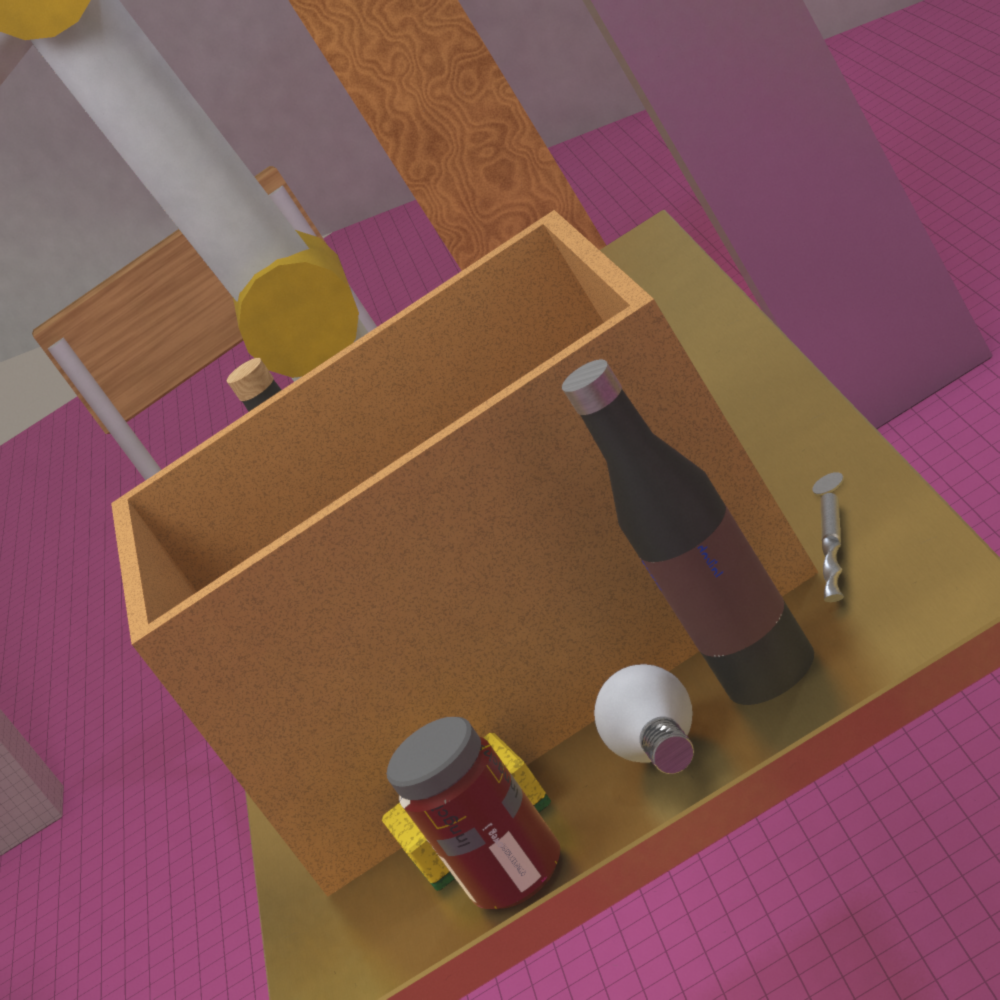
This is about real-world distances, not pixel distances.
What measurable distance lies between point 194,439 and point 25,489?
64.5cm

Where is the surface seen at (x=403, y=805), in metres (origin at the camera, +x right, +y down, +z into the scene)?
(-0.056, 0.178, 1.282)

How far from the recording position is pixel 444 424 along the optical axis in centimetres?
159.7

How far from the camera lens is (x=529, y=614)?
4.553ft

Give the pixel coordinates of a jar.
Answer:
(473,813)

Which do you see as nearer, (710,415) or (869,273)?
(710,415)

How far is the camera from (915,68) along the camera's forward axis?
460.3 cm

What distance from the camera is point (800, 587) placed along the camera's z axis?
1418 mm

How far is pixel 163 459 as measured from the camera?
5.19m

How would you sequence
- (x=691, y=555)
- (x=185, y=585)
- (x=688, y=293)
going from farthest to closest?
(x=688, y=293)
(x=185, y=585)
(x=691, y=555)

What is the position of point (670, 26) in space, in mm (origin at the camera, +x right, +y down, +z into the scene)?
(242, -673, 3132)

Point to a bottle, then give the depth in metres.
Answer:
(692,547), 1.284 metres

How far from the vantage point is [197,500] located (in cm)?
157.7

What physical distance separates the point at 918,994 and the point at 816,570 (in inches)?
42.23

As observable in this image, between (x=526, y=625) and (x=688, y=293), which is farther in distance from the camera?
(x=688, y=293)

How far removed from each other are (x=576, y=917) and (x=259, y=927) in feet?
6.50

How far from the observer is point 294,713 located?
1376 mm

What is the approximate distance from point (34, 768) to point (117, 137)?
2.28m

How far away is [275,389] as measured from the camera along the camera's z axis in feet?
5.33
